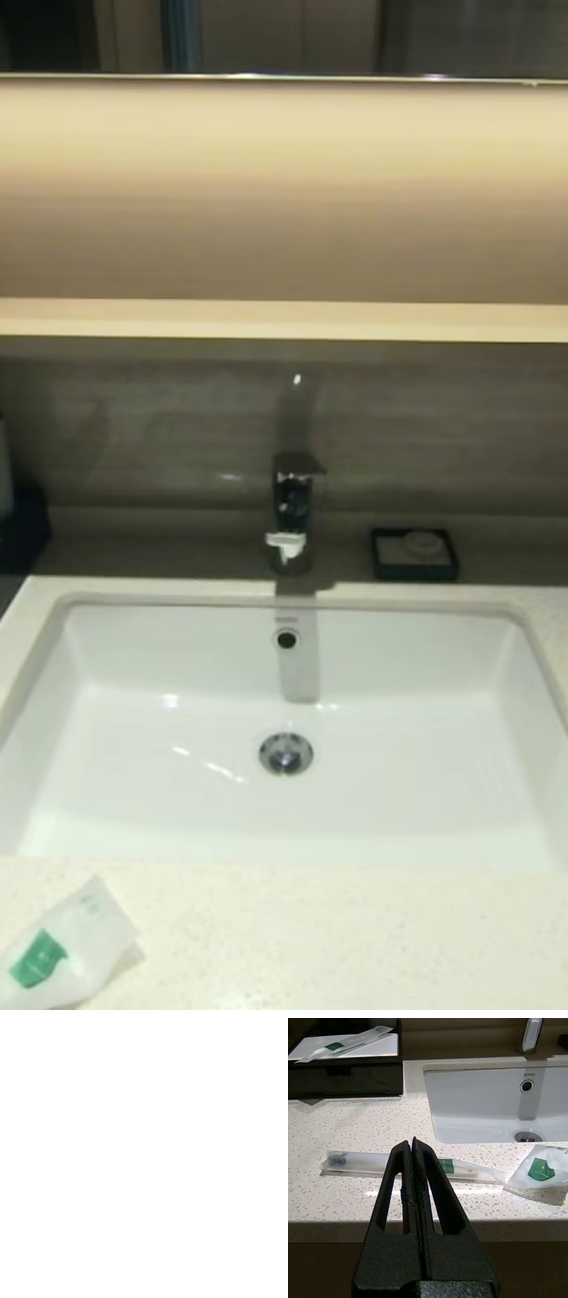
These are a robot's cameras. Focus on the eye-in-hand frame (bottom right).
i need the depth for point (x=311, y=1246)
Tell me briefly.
Measured from the camera, point (x=311, y=1246) is 0.294 metres away.
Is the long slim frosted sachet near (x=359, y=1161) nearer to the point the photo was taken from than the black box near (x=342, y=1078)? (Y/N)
Y.
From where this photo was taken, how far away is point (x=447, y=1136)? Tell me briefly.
The camera sees point (x=447, y=1136) at a depth of 0.633 metres.
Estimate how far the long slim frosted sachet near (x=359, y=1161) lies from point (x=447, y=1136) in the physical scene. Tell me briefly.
The distance of point (x=447, y=1136) from the long slim frosted sachet near (x=359, y=1161) is about 0.342 metres.
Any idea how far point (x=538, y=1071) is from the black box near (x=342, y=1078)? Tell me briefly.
The real-world distance between point (x=538, y=1071) and the black box near (x=342, y=1078) is approximately 0.434 metres.
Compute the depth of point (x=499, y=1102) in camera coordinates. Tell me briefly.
From where the picture was taken, point (x=499, y=1102) is about 0.675 metres away.
